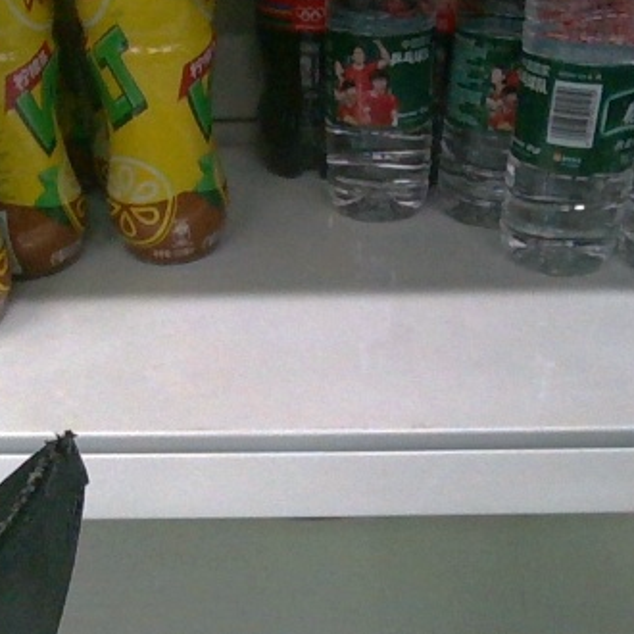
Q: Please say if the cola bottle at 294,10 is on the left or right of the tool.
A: Relative to the gripper, the cola bottle at 294,10 is on the left.
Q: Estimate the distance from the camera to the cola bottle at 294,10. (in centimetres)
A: The camera sees the cola bottle at 294,10 at a depth of 47.3 centimetres.
